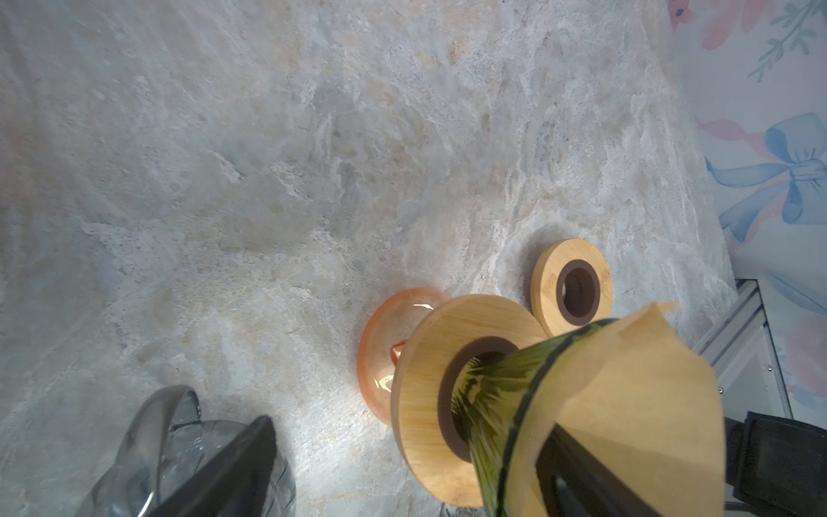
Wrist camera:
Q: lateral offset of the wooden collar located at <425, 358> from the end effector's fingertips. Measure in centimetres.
right by 1.1

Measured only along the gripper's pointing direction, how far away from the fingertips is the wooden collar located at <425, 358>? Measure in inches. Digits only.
1.7

